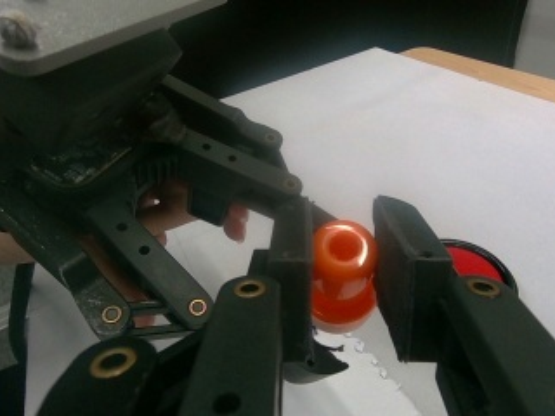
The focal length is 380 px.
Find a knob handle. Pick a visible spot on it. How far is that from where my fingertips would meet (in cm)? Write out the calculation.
Where the fingertips would meet: at (339, 229), depth ≈ 11.2 cm
Knob handle: at (342, 252), depth ≈ 9.6 cm
Forward = object depth - fingertip depth = 9.6 - 11.2 = -1.6 cm
Right of the fingertips ≈ -0.1 cm
Down from the fingertips ≈ 0.5 cm
Distance = √(forward² + right² + down²) = √((-1.6)² + (-0.1)² + 0.5²) = 1.7 cm
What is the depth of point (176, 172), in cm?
13.9
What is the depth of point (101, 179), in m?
0.111
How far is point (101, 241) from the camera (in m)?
0.110
